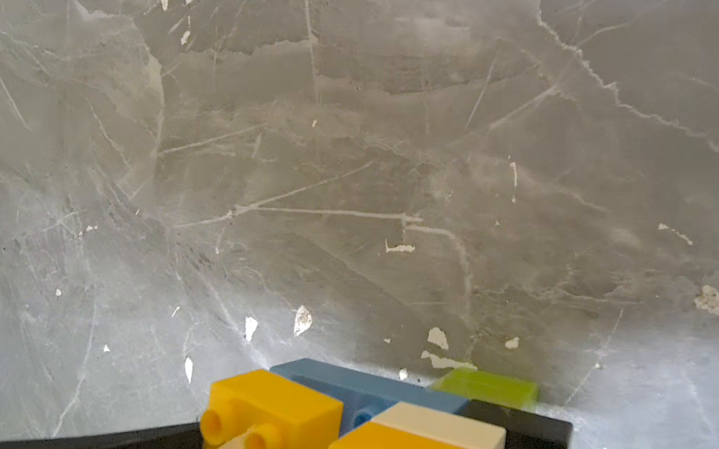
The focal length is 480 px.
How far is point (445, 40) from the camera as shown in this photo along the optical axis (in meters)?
0.180

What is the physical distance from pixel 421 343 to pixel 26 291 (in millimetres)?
223

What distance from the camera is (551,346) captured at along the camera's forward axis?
15.5cm

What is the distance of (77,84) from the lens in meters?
0.268

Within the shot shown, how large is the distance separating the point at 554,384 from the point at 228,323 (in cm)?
13.9

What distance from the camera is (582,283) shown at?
0.152 m

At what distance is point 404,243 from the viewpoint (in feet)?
0.598

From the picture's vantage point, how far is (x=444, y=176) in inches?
6.96

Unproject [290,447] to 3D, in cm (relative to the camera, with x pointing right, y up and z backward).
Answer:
(-1.6, -5.2, -11.8)

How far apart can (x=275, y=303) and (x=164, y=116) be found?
101 millimetres

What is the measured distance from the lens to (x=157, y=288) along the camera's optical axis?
0.237 metres

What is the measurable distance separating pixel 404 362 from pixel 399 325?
0.043 ft

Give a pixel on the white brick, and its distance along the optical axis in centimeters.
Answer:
[463,426], 10.6 centimeters

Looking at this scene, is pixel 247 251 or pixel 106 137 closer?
pixel 247 251

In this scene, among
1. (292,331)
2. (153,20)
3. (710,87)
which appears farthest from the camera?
(153,20)

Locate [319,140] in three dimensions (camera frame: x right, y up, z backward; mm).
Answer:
(-14, 32, -202)

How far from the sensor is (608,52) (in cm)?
15.3

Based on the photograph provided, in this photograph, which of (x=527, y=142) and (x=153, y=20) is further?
(x=153, y=20)
